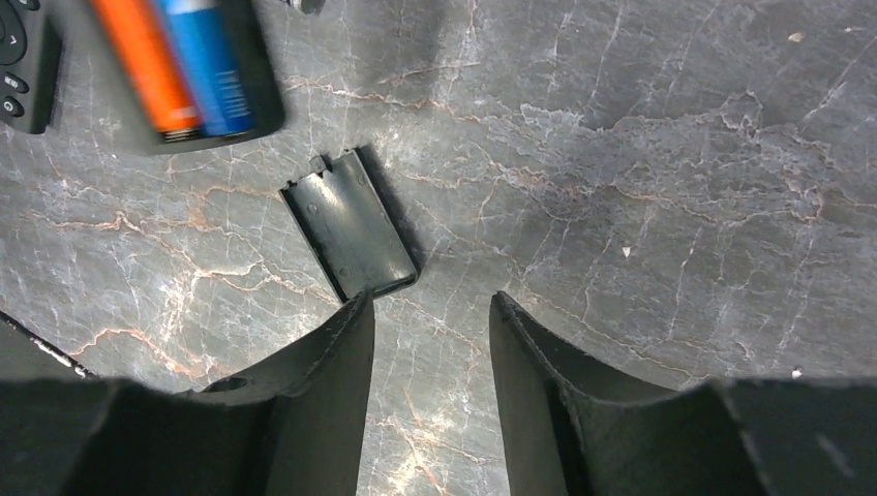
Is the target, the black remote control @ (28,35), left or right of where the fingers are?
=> left
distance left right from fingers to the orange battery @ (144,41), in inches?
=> 2.2 in left
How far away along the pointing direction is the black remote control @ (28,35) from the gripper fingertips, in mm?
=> about 99 mm
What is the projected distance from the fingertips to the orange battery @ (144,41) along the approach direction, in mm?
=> about 6 mm
